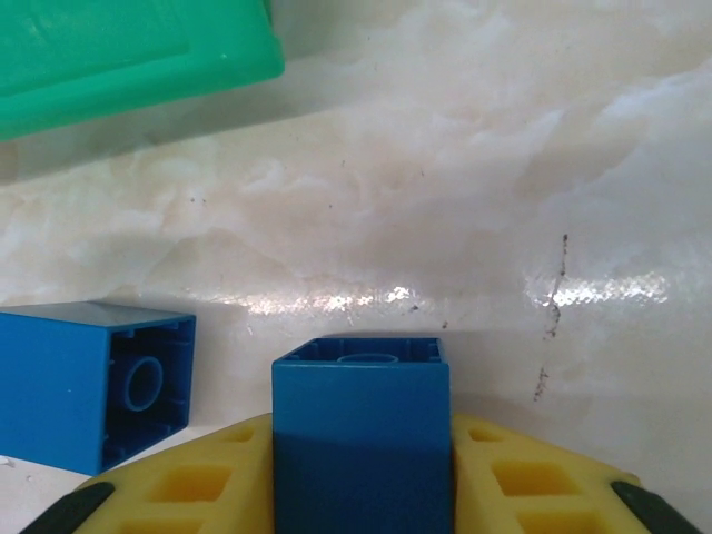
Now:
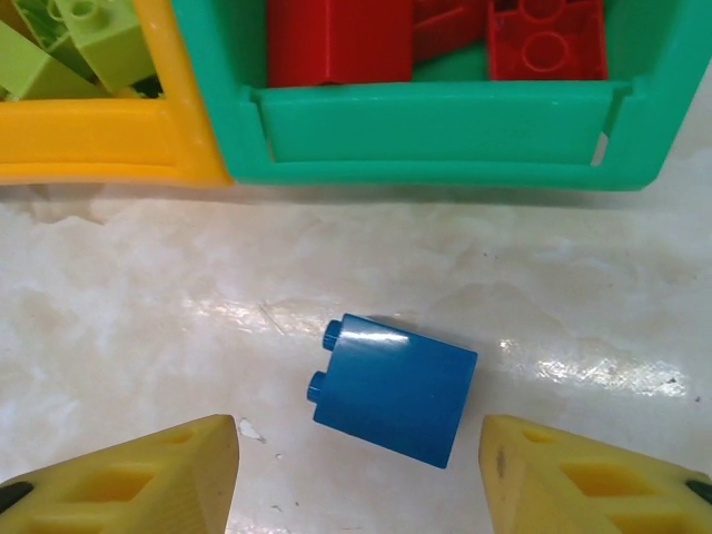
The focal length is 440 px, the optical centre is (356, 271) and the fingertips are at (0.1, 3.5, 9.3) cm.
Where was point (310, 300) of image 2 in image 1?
[29, 296]
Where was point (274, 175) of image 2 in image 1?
out of view
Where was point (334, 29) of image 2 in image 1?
out of view
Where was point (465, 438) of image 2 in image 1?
[205, 421]
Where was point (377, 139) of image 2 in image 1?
out of view
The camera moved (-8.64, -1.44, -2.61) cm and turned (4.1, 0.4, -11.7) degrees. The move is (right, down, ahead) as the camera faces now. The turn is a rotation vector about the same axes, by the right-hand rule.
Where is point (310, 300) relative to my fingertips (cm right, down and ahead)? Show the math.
Match in image 1: (29, 296)
Lens distortion: small
Corrected for the turn = (29, 296) rotated by (-4.1, -0.4, 11.7) degrees = (22, 260)
Disparity in x = 22 - 310 = -288 px
Pixels from centre = 22 - 356 = -334 px
Depth = (focal length · move right - pixels from centre · move ahead) / disparity = (440 · (-8.64) - (-334) · (-2.61)) / (-288) = (-3801.6 - 871.74) / (-288) = -4673.34 / (-288) = 16.2 cm
Right of the camera = (x - centre x) · depth / focal length = (310 - 356) · 16.2 / 440 = -1.7 cm
Down from the camera = (y - centre y) · depth / focal length = (300 - 271) · 16.2 / 440 = 1.1 cm
Offset = (right, down, depth) - fingertips = (-1.7, 1.1, 16.2) - (0.1, 3.5, 9.3) = (-1.8, -2.4, 6.9) cm
If I closed now, would that point be between the fingertips? no
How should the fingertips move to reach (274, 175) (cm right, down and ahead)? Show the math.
Match in image 1: out of view, so can't triangulate
Depth ≈ 13.2 cm
Right of the camera = (x - centre x) · depth / focal length = (274 - 356) · 13.2 / 440 = -2.5 cm
Down from the camera = (y - centre y) · depth / focal length = (175 - 271) · 13.2 / 440 = -2.9 cm
Offset = (right, down, depth) - fingertips = (-2.5, -2.9, 13.2) - (0.1, 3.5, 9.3) = (-2.6, -6.4, 3.9) cm
If I closed now, would that point be between the fingertips? no
